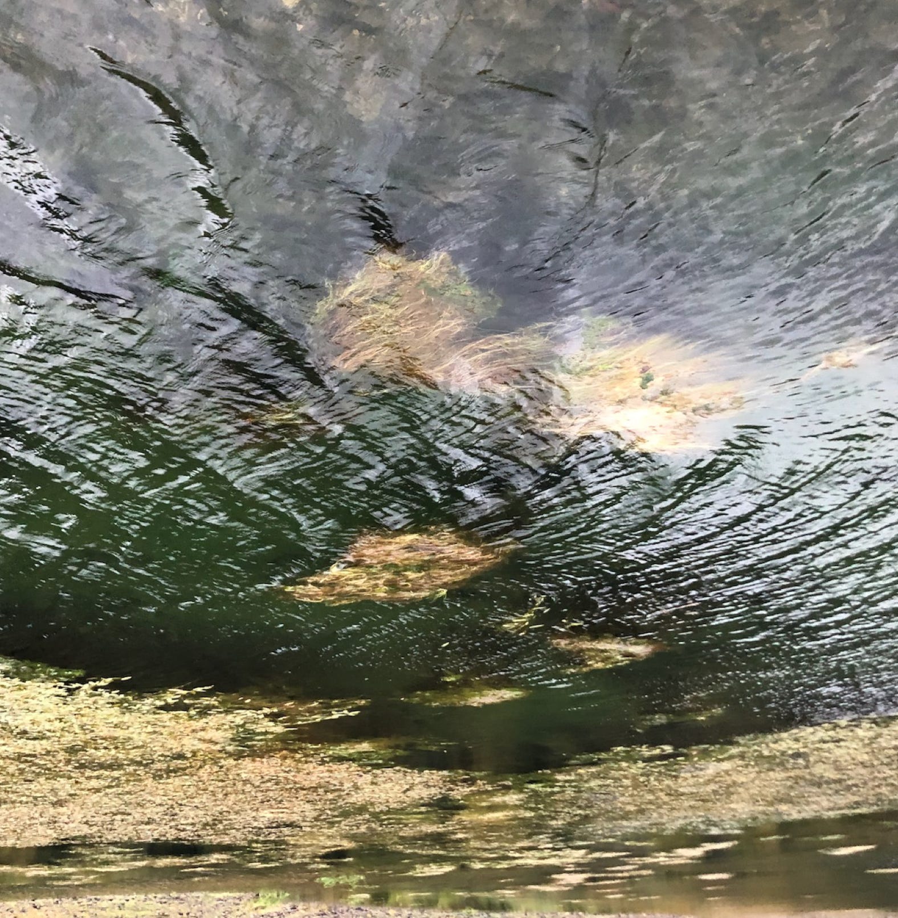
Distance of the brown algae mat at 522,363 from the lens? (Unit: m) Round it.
3.0 m
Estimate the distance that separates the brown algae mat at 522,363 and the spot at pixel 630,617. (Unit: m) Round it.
1.5 m
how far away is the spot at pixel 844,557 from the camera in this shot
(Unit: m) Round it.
3.7 m
